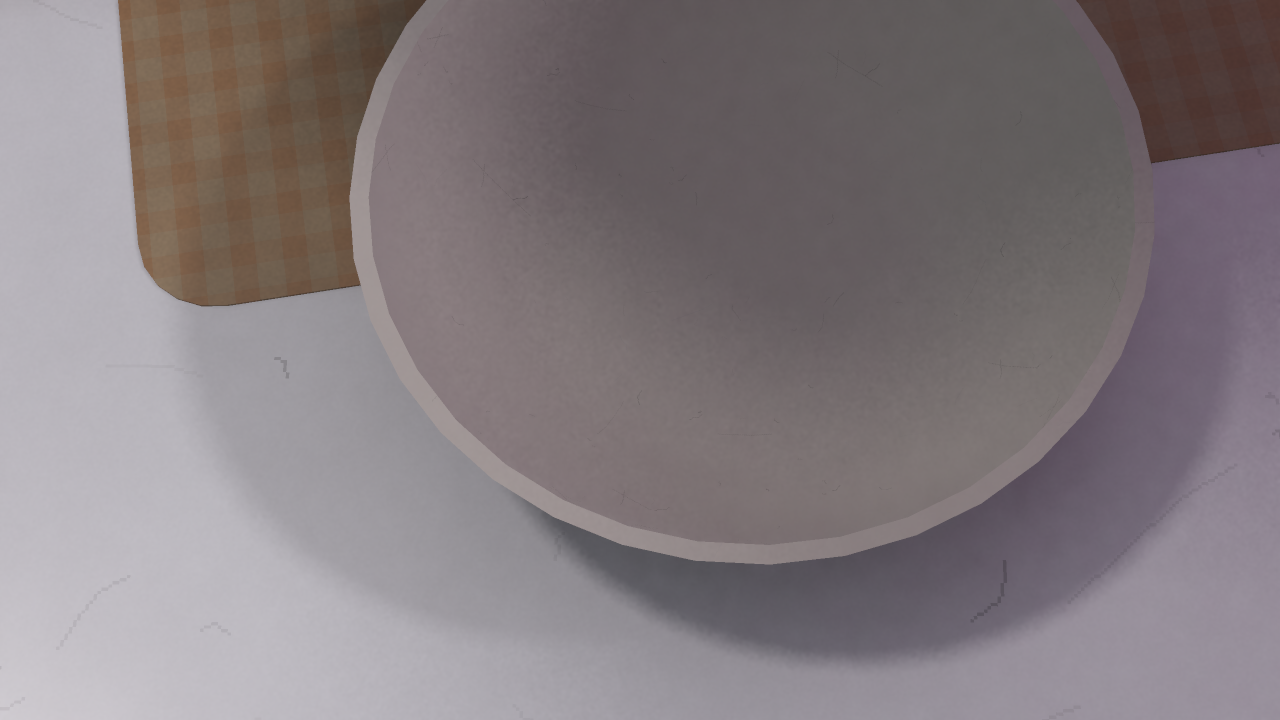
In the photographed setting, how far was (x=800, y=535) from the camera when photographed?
1.133ft

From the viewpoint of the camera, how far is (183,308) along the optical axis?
39.2 centimetres

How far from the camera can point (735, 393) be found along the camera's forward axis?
14.91 inches

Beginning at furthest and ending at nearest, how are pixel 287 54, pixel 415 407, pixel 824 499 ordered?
1. pixel 287 54
2. pixel 415 407
3. pixel 824 499

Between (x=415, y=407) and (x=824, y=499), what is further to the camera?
(x=415, y=407)

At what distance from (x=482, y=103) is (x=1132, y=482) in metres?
0.123

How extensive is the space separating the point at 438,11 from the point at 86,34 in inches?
2.98

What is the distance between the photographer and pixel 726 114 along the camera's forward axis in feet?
1.313

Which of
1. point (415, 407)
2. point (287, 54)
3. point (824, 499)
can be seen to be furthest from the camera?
point (287, 54)

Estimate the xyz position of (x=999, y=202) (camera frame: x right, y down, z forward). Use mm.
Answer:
(59, -26, 386)

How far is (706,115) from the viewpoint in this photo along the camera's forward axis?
400 millimetres

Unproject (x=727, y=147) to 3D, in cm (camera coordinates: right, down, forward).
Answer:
(1.5, -3.6, 39.8)

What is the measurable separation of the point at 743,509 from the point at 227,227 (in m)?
0.105

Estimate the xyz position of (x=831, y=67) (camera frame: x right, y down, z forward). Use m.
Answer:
(0.033, -0.050, 0.400)

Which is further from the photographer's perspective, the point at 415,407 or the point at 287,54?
the point at 287,54

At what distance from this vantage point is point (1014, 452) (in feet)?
1.132

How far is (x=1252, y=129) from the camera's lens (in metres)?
0.402

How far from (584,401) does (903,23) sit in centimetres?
8.5

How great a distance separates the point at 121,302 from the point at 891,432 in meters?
0.131

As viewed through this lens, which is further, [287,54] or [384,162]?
[287,54]

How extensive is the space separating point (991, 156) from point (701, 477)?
7.4cm

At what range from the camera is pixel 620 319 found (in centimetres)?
38.5

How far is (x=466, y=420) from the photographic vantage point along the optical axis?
35.2 centimetres
